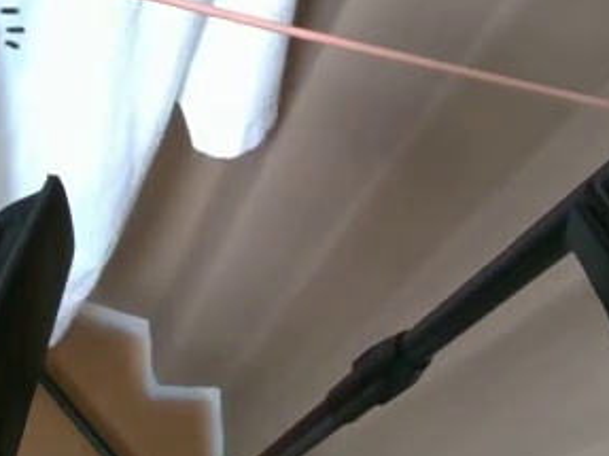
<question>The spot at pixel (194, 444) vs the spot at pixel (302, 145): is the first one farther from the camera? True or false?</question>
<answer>True</answer>
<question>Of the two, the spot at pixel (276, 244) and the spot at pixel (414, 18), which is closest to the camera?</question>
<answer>The spot at pixel (414, 18)</answer>
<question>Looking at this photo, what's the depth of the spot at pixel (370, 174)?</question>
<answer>About 71.0 centimetres</answer>
